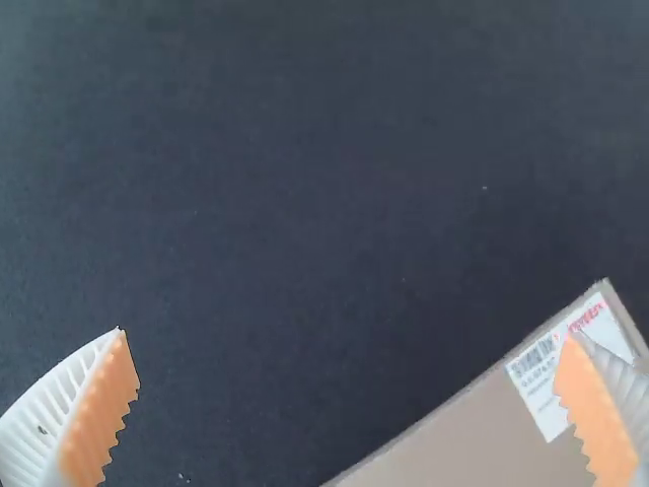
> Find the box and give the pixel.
<507, 426>
